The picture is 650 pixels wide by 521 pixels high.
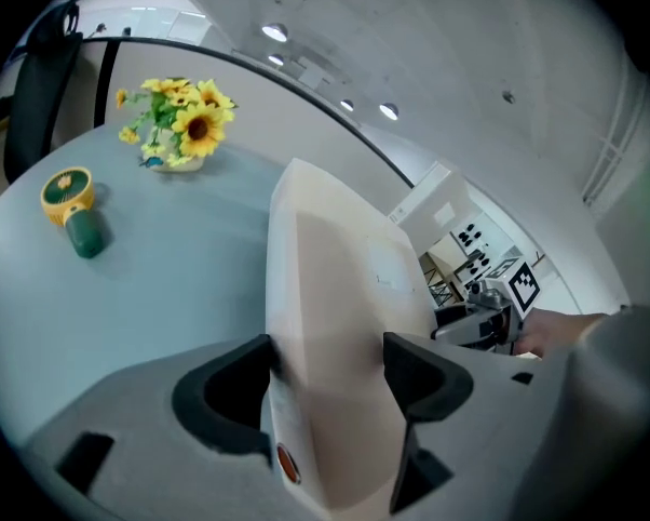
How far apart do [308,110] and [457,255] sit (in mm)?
2258

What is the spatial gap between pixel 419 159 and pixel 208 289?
5292 millimetres

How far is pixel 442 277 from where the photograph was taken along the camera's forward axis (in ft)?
3.792

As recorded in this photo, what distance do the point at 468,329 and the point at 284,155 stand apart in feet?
2.208

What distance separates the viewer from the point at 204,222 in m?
0.210

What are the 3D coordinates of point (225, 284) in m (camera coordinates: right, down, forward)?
(-0.121, 0.030, 0.178)

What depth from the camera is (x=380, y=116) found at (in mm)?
4311

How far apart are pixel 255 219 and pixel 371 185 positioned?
0.633 meters

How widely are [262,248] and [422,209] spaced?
0.370 meters

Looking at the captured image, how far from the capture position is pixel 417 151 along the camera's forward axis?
367.3 centimetres

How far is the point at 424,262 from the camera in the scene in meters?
1.397

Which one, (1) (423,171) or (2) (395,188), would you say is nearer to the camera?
(2) (395,188)

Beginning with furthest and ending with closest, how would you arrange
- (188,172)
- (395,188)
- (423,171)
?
(423,171) > (395,188) > (188,172)

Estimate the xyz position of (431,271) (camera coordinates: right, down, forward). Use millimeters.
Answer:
(987, 112, 1351)

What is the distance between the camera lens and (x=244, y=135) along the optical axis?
0.422 metres

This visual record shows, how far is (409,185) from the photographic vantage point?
0.773m

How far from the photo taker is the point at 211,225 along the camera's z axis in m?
0.214

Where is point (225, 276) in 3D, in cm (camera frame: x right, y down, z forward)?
(-12.5, 2.0, 18.5)

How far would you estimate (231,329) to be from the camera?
0.503 ft

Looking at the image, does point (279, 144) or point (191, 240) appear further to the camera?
point (279, 144)

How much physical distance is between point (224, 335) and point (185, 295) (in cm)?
6.0

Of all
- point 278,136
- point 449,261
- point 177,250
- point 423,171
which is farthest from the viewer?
point 423,171

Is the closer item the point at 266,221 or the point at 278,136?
the point at 266,221
